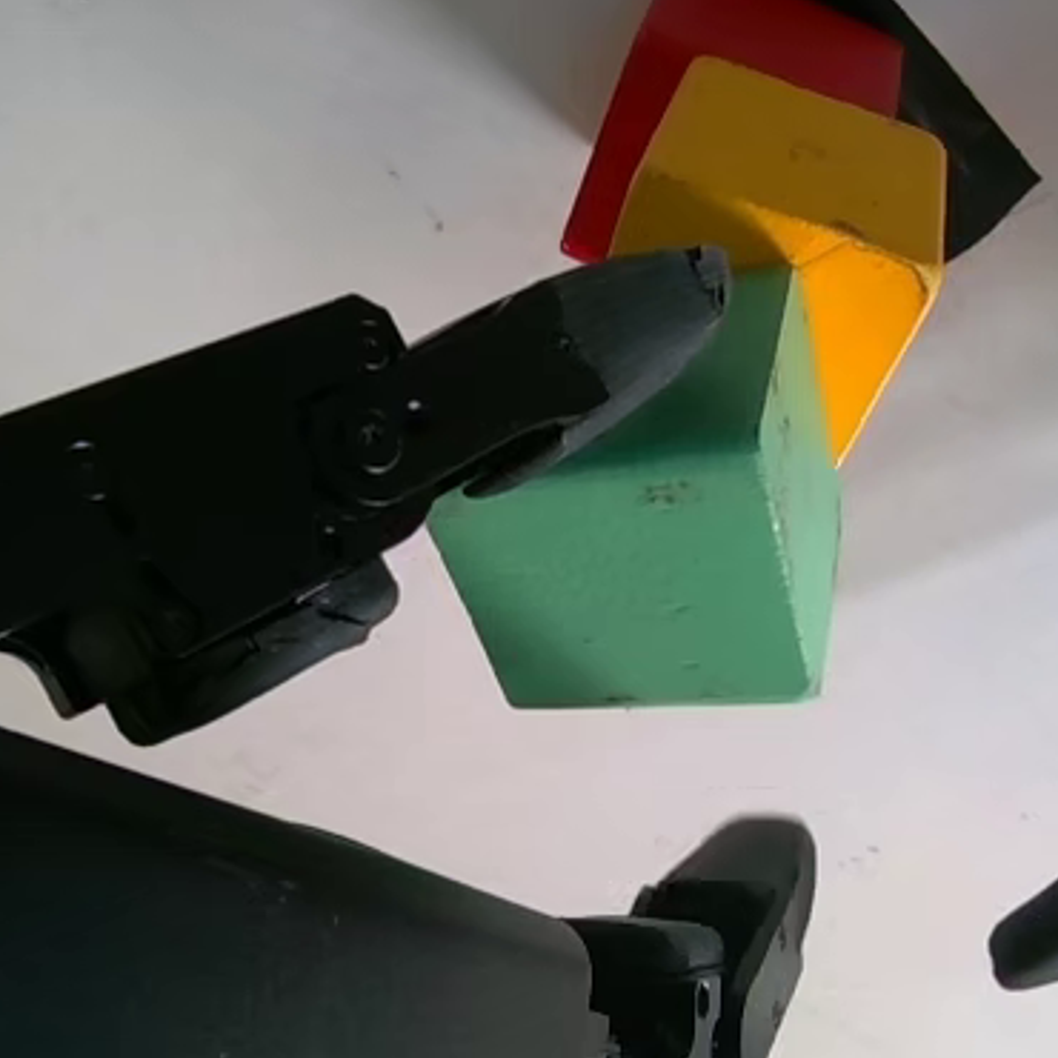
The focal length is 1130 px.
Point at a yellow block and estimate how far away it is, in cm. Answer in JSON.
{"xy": [762, 167], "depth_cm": 16.7}
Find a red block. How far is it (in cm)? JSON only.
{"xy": [716, 10], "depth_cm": 21.0}
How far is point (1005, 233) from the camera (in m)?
0.247
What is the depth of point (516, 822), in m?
0.440
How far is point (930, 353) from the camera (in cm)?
27.0
